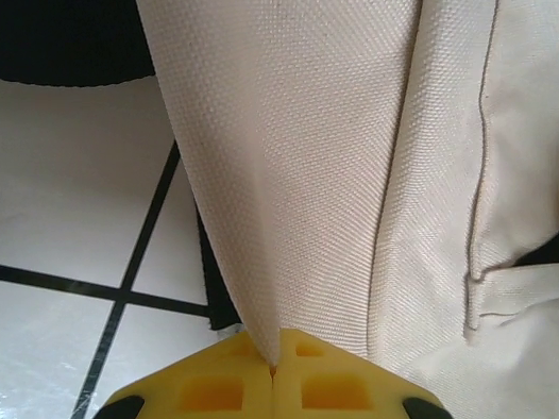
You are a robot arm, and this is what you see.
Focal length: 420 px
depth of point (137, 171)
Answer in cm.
approx. 13 centimetres

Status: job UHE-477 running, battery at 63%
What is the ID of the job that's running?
UHE-477

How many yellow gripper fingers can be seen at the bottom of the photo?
Two

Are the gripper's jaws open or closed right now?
Closed at the tips

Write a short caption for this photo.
Yellow gripper against cream cloth above a tiled floor

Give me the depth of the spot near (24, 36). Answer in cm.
approx. 10 centimetres

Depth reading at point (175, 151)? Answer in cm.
approx. 13 centimetres

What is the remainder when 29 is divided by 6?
The remainder is 5.

